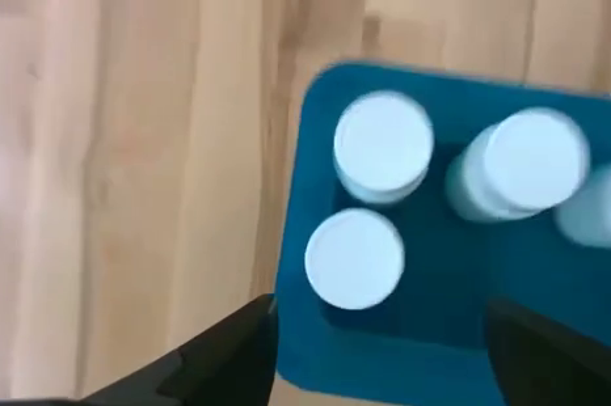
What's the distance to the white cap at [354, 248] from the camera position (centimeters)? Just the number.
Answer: 14.6
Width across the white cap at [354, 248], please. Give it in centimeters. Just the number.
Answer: 3.4
